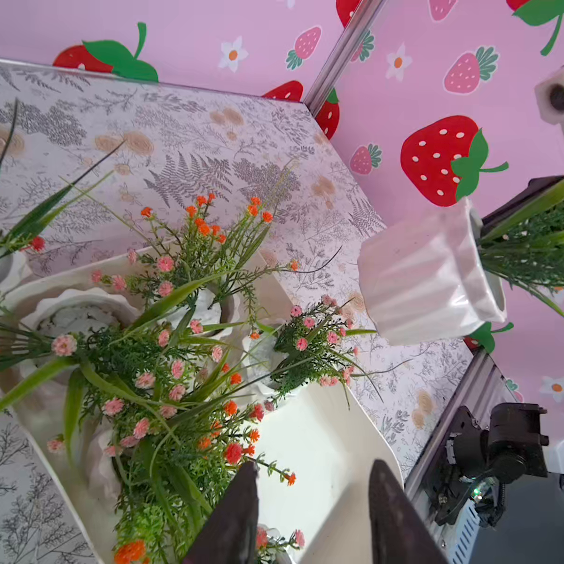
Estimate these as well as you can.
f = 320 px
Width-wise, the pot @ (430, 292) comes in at 8.1 cm.
